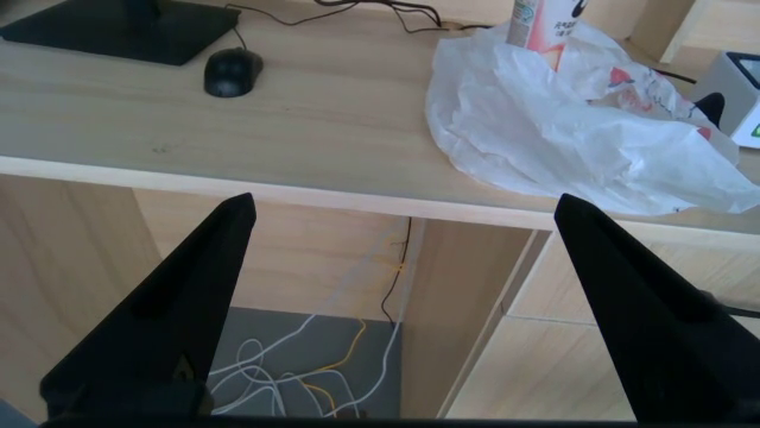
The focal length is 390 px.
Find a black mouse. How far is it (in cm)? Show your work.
Pixel: (232, 73)
Opposite edges: (204, 73), (259, 73)
Size in pixels = 259 − 204 = 55 px
Actual size ≈ 5.6 cm
Distance from the camera = focal length × actual size ÷ size in pixels = 390 × 5.6 ÷ 55 = 39.7 cm
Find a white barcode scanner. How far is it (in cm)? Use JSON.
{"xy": [741, 101], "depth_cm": 41.3}
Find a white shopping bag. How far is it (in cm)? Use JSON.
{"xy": [570, 113], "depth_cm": 25.5}
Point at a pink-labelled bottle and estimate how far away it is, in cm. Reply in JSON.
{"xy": [540, 21], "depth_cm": 34.5}
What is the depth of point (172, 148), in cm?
33.2
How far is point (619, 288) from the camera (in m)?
0.098
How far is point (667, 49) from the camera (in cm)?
59.4
